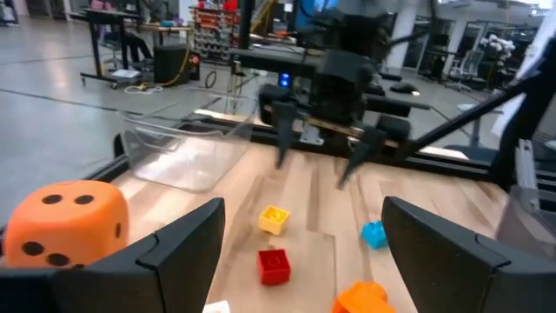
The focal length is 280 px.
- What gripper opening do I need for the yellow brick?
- Best guess: 0.035 m.
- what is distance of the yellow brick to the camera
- Estimated at 0.385 m.
